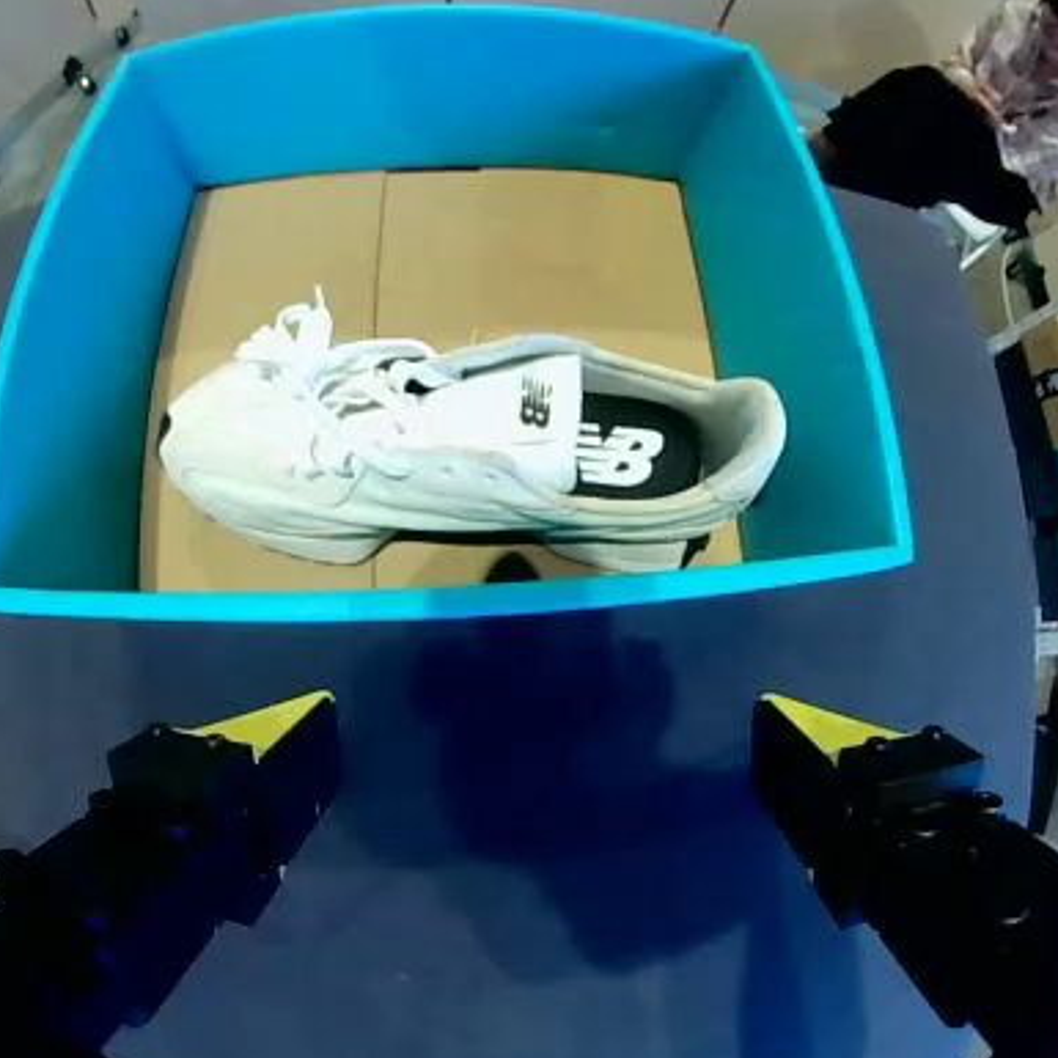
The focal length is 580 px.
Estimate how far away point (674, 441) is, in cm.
28.3
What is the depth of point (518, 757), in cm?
29.0
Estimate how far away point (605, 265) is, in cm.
35.3
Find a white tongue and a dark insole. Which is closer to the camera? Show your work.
White tongue: at (520, 410), depth: about 20.9 cm
Dark insole: at (636, 443), depth: about 28.3 cm
Compare the depths: 20.9 < 28.3
Closer to the camera: white tongue
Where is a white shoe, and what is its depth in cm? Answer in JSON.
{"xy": [325, 449], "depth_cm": 21.2}
